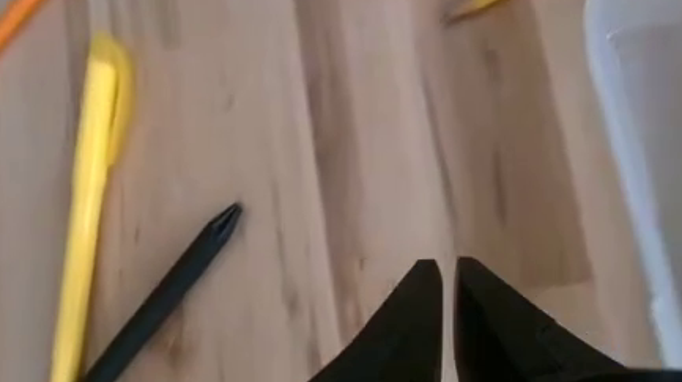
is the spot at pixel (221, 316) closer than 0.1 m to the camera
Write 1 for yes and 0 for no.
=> 0
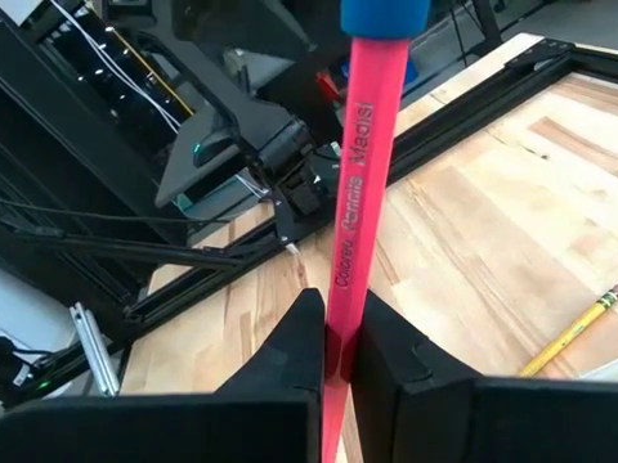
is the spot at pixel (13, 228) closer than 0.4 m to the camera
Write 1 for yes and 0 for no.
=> 0
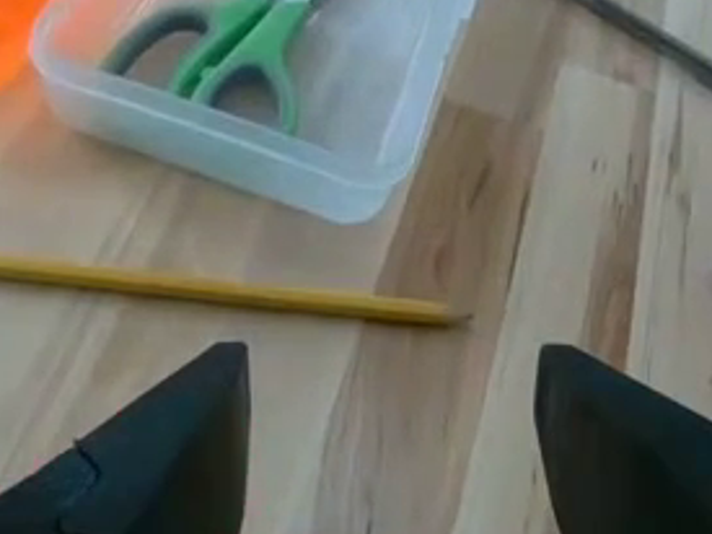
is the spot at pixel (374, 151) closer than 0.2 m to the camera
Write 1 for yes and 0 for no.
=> 0
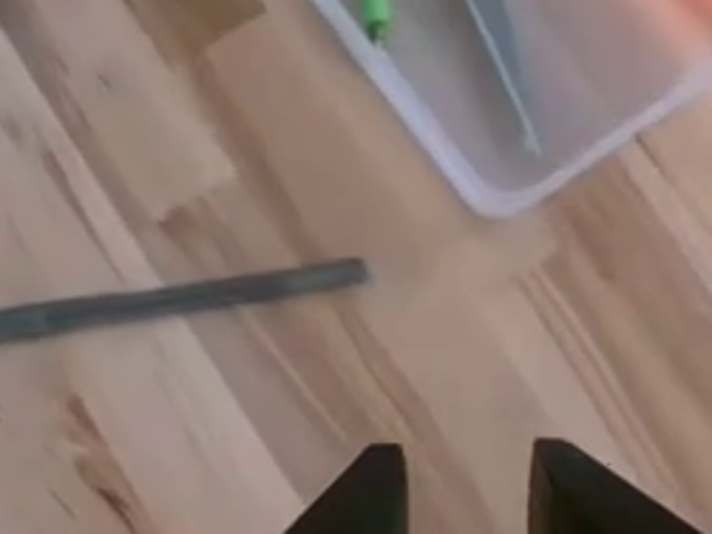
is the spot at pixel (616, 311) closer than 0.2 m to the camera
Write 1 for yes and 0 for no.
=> 0
